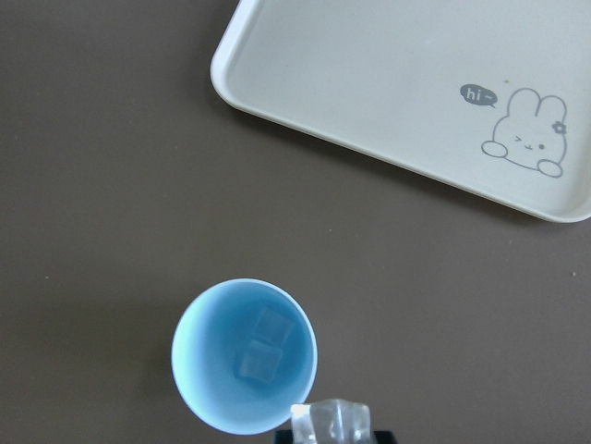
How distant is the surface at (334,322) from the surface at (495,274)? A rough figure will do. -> 12 centimetres
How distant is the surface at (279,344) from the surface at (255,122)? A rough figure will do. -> 17 centimetres
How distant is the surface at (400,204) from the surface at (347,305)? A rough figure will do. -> 8 centimetres
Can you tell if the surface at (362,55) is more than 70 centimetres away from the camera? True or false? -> False
